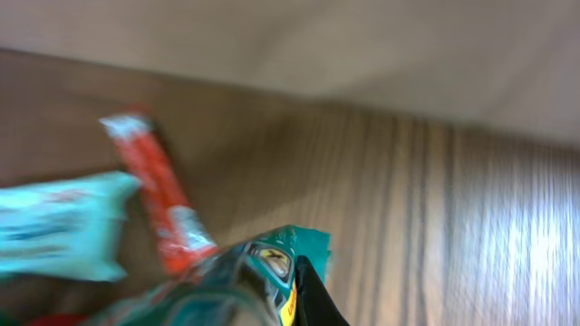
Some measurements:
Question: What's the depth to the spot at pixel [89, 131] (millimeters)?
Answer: Estimated at 267mm.

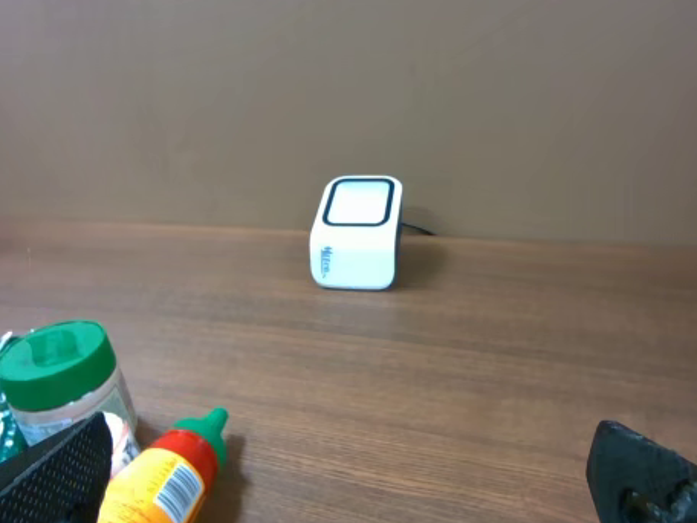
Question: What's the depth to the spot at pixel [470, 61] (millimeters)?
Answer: Estimated at 538mm.

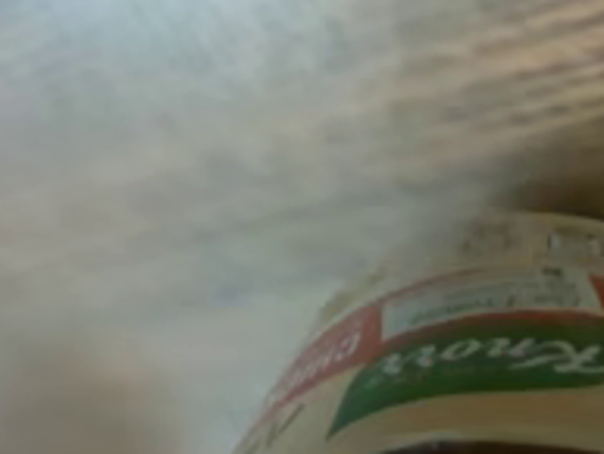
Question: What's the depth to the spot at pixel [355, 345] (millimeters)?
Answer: Estimated at 94mm.

